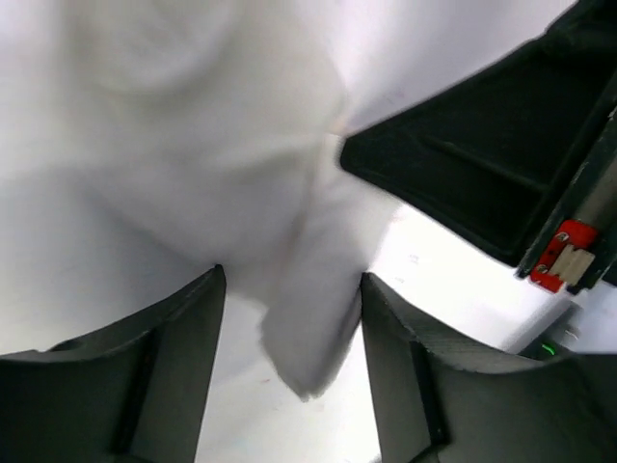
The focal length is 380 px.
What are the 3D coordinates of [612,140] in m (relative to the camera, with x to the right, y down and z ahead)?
(0.071, -0.022, 0.087)

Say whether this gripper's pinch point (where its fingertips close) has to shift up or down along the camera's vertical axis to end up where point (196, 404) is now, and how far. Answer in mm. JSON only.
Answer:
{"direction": "down", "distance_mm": 34}

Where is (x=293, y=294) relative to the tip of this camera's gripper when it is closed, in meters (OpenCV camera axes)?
(0.000, 0.010, 0.025)

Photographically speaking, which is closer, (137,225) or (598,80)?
(598,80)

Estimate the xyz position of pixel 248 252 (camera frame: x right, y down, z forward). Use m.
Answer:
(-0.025, 0.008, 0.162)

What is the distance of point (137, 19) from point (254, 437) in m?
0.203

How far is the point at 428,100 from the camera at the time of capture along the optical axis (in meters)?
0.131

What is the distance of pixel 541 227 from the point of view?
0.347 feet

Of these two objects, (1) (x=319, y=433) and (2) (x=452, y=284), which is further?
(2) (x=452, y=284)

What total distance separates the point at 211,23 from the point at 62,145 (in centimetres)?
6.0

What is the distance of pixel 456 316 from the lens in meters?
0.306

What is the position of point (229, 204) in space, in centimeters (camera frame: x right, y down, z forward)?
(-3.0, -1.1, 14.9)

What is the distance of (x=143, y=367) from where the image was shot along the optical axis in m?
0.077

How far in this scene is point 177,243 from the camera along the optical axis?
0.463 ft

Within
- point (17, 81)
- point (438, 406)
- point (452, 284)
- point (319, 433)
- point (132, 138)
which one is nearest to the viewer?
point (438, 406)

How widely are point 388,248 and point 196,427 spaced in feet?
0.465

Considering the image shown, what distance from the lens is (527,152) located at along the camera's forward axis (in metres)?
0.113

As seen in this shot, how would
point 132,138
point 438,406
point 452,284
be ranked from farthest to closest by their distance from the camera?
point 452,284 > point 132,138 > point 438,406

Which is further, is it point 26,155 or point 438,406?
point 26,155

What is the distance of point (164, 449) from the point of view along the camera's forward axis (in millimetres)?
90

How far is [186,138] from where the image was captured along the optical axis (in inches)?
5.09

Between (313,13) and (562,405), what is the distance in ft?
0.479

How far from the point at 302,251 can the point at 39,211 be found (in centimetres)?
10.3

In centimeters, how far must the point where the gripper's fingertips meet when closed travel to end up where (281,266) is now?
2.7

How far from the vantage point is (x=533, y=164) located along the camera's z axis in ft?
0.367

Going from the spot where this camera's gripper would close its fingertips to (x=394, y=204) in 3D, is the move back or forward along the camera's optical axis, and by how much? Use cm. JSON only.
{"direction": "forward", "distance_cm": 5.9}
